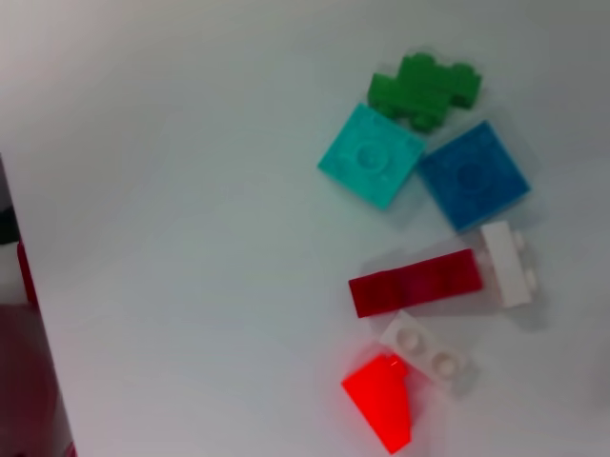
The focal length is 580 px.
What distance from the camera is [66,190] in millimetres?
250

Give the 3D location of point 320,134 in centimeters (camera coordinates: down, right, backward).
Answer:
(-4.1, 0.4, -24.0)

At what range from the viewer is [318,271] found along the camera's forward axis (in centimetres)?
23.4

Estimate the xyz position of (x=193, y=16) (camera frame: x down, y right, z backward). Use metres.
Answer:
(-0.094, -0.051, -0.253)

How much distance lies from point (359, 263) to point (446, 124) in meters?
0.066

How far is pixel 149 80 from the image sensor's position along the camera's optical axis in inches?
9.91

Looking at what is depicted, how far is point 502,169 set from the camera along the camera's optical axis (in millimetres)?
220

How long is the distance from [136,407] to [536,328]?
160 mm

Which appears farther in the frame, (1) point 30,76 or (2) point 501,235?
(1) point 30,76

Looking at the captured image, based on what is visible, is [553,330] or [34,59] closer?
[553,330]

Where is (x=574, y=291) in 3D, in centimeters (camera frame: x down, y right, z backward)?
(2.3, 10.0, -22.2)

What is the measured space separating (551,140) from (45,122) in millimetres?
213

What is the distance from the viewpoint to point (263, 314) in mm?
234

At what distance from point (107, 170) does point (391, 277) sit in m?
0.129

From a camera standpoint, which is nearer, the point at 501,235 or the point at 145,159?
the point at 501,235

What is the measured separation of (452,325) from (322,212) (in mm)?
68

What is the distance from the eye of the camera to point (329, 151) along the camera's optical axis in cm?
22.7

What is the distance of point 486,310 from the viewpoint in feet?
0.737

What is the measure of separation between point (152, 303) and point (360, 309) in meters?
0.087

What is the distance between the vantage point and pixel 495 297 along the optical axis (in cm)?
22.4

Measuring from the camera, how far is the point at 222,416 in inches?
9.10
